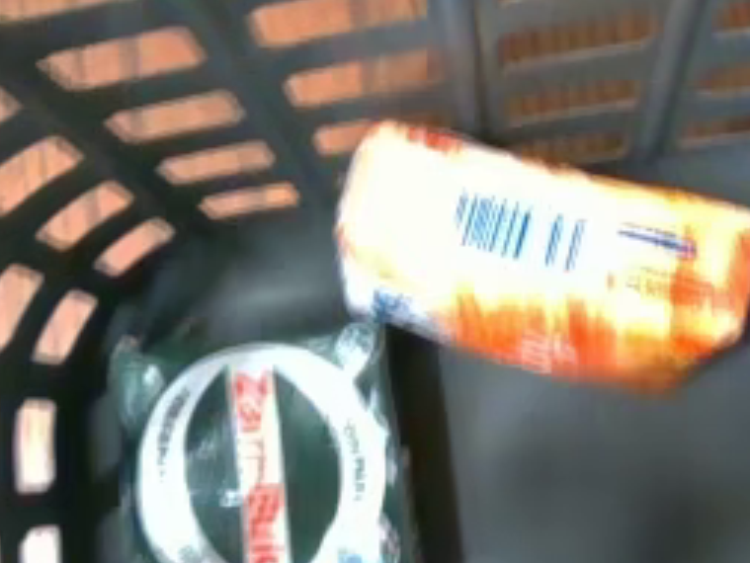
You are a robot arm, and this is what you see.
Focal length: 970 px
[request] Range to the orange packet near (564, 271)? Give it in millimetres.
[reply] Approximately 171 mm.
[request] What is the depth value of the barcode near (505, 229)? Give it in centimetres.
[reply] I'd estimate 17.4 cm.
